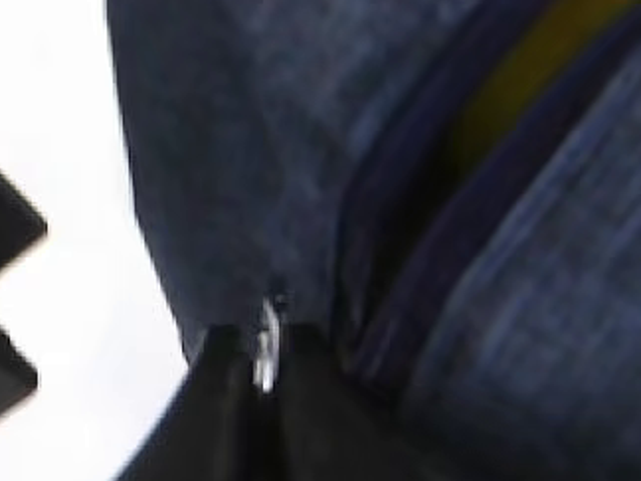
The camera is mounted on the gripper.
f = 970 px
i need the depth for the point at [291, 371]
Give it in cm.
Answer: 10.3 centimeters
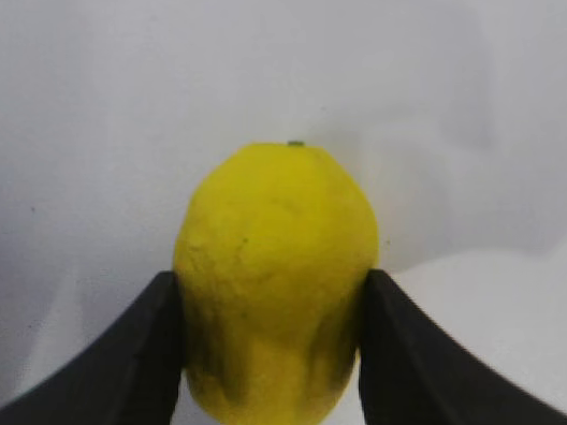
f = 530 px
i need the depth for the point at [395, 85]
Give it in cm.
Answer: 13.6 centimeters
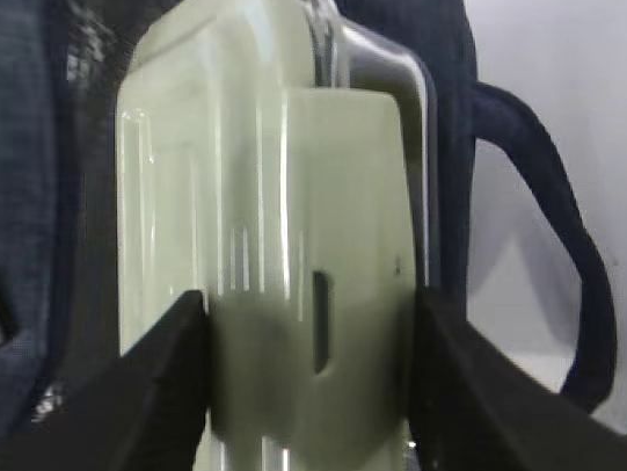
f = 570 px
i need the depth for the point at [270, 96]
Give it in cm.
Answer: 9.0 centimeters
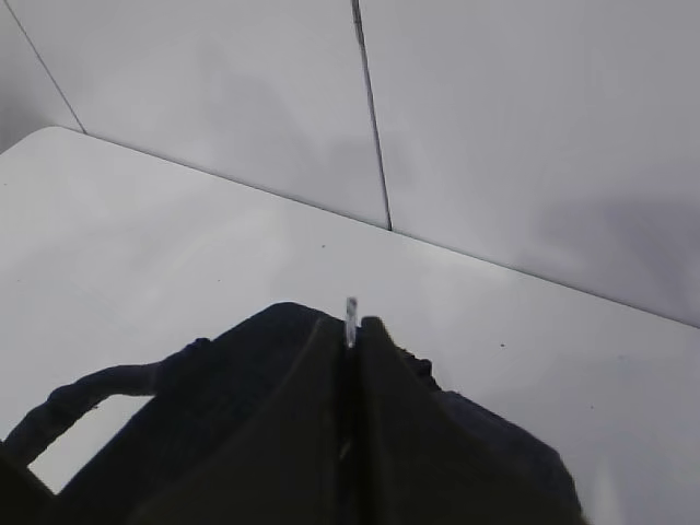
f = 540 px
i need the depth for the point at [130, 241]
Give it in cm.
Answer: 51.7 centimeters
